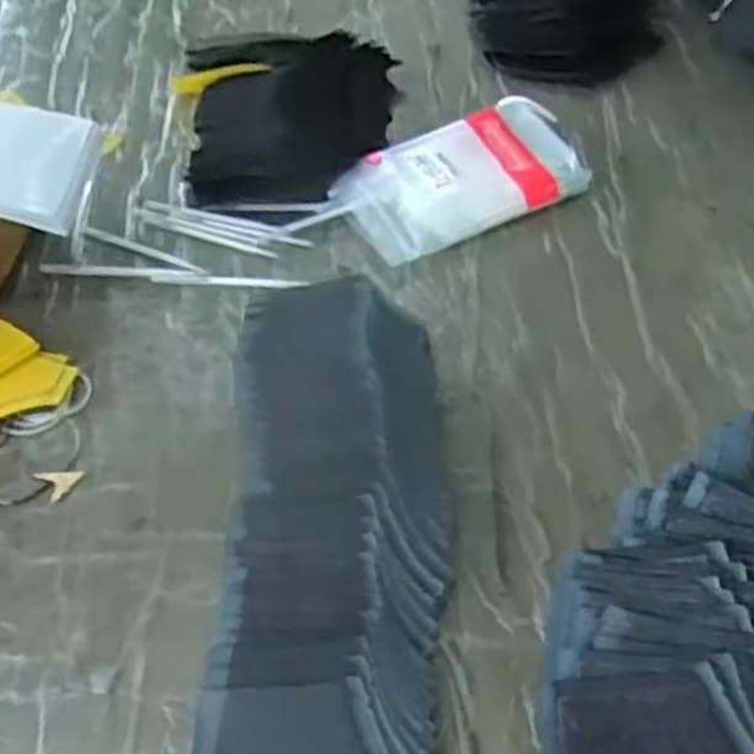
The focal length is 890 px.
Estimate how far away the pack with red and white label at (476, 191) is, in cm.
64.6
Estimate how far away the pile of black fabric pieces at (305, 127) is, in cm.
68.7
